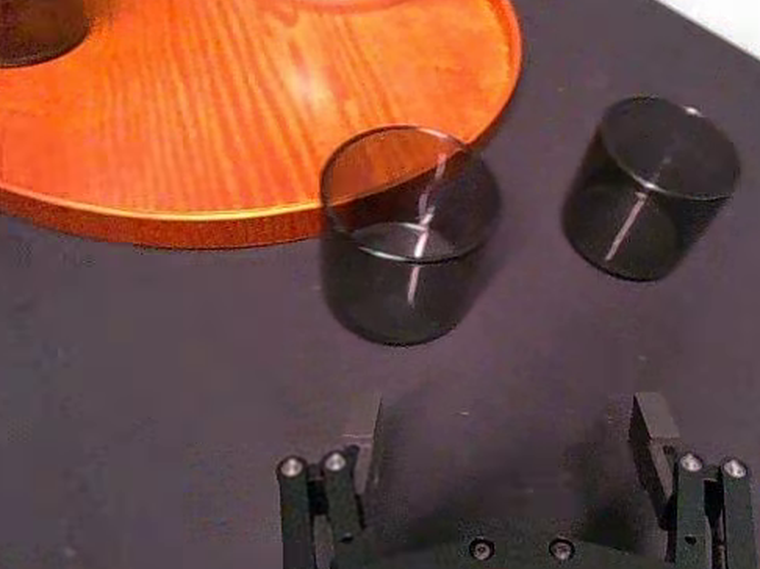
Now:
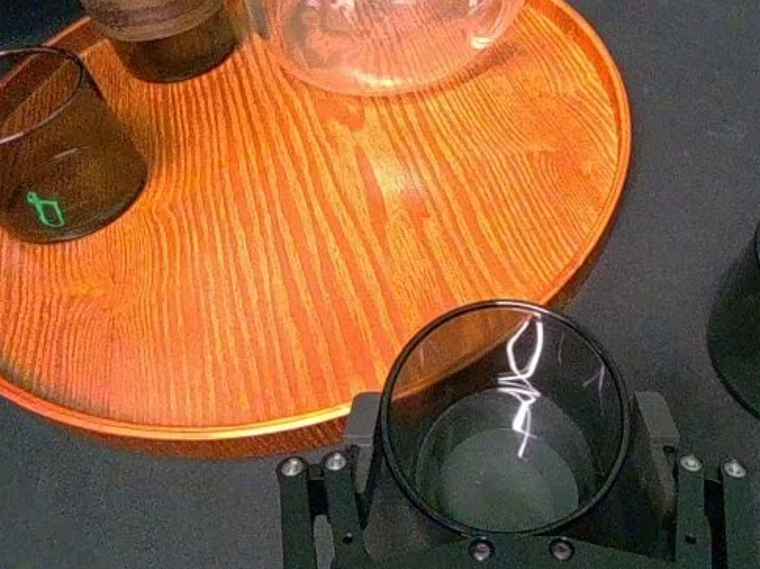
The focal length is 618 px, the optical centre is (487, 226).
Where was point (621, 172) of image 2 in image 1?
[509, 90]
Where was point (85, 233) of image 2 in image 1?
[23, 65]
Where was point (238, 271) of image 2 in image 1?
[178, 113]
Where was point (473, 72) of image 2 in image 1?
[395, 1]
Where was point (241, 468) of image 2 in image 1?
[176, 252]
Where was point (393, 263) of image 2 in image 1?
[317, 125]
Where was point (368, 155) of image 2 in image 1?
[299, 47]
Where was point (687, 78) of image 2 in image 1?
[566, 38]
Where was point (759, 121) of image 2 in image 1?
[616, 75]
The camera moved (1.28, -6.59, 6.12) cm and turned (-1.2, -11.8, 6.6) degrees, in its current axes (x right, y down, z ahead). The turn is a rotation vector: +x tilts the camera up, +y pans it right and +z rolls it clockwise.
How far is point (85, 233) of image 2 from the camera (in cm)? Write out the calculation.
Same point in image 1: (23, 65)
Lens distortion: small
Without the rotation = (23, 65) rotated by (1.2, 11.8, -6.6) degrees = (182, 113)
Parallax in y = 113 - 233 = -120 px
Pixels from centre = 113 - 226 = -113 px
Depth = (focal length × move down - pixels from centre × move ahead) / parallax = (618 × (-6.59) - (-113) × 6.12) / (-120) = (-4072.62 - (-691.56)) / (-120) = -3381.06 / (-120) = 28.2 cm
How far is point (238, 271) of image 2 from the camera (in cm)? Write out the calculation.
Same point in image 1: (178, 113)
Lens distortion: small
Without the rotation = (178, 113) rotated by (1.2, 11.8, -6.6) degrees = (313, 135)
Parallax in y = 135 - 271 = -136 px
Pixels from centre = 135 - 226 = -91 px
Depth = (focal length × move down - pixels from centre × move ahead) / parallax = (618 × (-6.59) - (-91) × 6.12) / (-136) = (-4072.62 - (-556.92)) / (-136) = -3515.7 / (-136) = 25.9 cm
